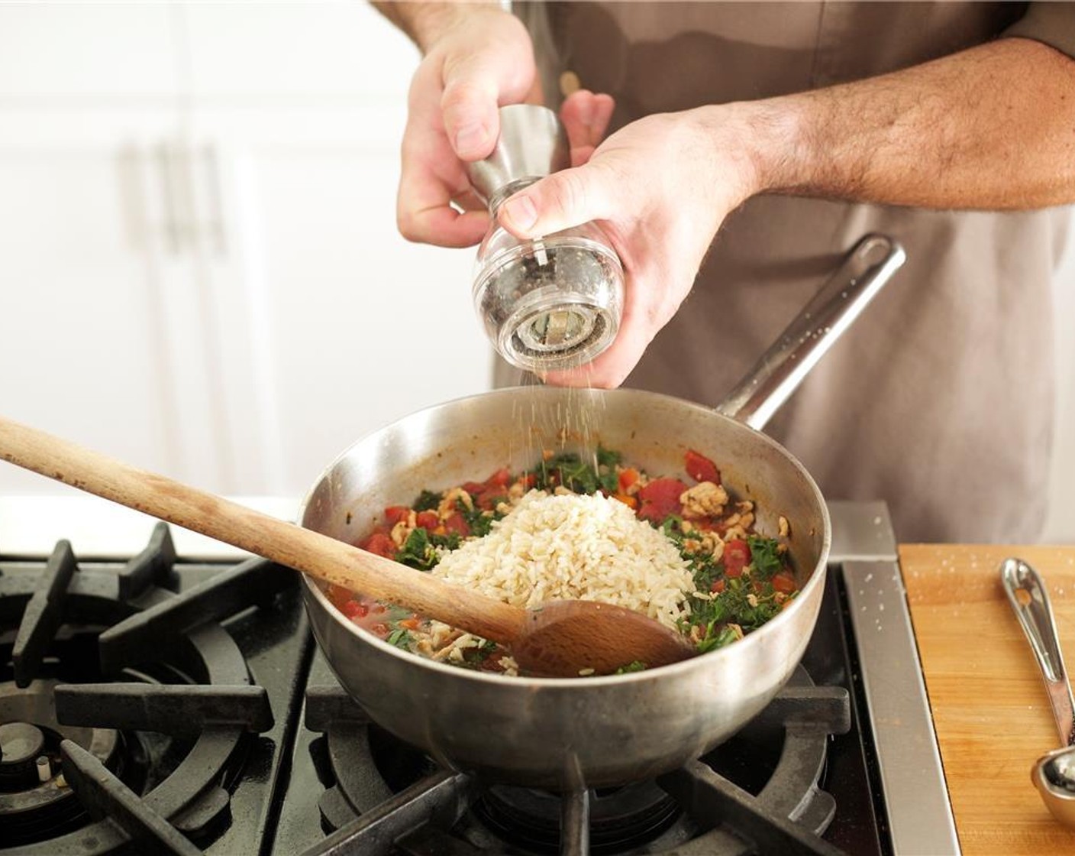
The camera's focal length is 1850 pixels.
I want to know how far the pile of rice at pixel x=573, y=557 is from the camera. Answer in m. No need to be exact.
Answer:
Roughly 0.87 meters.
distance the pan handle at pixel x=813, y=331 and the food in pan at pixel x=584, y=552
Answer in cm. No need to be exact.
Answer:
20 centimeters or so.
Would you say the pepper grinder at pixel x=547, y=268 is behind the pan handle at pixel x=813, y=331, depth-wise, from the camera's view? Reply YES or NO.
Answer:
NO.
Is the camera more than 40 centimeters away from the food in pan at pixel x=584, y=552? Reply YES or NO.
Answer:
YES.
